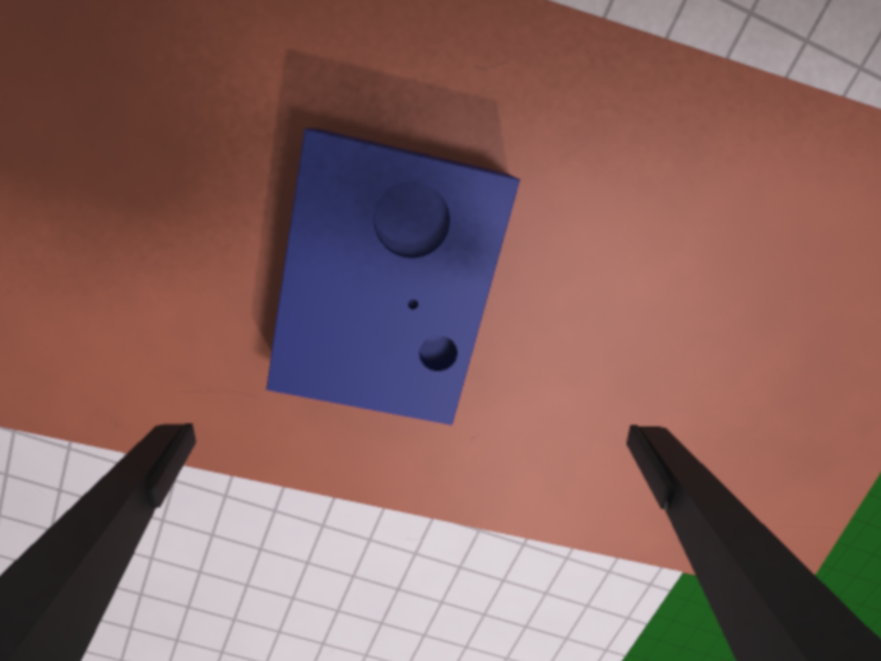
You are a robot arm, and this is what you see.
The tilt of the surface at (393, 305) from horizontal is 0 deg.
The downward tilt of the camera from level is 70 deg.
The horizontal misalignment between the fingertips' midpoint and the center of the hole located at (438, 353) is 1.8 centimeters.
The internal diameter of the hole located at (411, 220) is 2.7 centimeters.
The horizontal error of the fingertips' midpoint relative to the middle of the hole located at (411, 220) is 3.7 centimeters.
